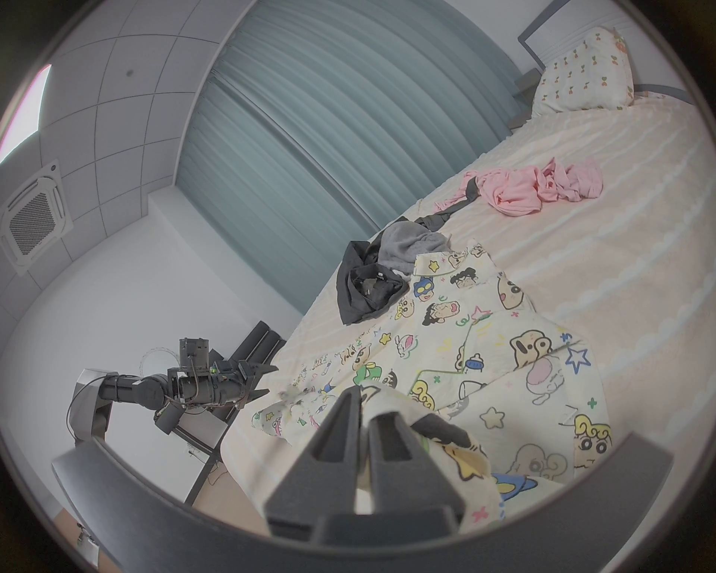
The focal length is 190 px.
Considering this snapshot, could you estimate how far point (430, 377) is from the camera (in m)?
0.185

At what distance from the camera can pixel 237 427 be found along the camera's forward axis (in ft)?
1.727

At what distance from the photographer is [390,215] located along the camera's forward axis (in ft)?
5.037

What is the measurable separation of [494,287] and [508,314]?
4.2 cm

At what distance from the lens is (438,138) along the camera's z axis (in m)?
1.099

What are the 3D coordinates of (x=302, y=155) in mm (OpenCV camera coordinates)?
(-467, -1122, 1426)

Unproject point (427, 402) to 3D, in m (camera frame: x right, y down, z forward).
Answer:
(0.073, 0.120, 0.176)

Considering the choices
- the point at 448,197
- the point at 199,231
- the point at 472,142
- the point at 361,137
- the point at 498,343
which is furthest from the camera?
the point at 199,231

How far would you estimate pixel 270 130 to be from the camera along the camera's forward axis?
133.5 centimetres

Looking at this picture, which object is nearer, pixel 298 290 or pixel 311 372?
pixel 311 372

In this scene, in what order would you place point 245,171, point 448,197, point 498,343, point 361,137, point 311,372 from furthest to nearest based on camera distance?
point 245,171 > point 361,137 > point 448,197 > point 311,372 > point 498,343

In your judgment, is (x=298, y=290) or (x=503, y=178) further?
(x=298, y=290)

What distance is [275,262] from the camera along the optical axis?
2279mm

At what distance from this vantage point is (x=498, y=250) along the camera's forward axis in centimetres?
28.0

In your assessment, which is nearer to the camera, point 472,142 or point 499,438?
point 499,438

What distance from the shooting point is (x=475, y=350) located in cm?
17.8

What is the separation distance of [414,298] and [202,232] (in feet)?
9.332

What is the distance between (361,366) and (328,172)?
1.593 metres

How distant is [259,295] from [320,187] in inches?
62.90

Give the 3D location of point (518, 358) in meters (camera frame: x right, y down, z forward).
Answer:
(0.150, 0.067, 0.141)

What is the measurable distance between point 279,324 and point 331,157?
203.4 cm

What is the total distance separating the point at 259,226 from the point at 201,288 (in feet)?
3.461

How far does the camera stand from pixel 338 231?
69.97 inches
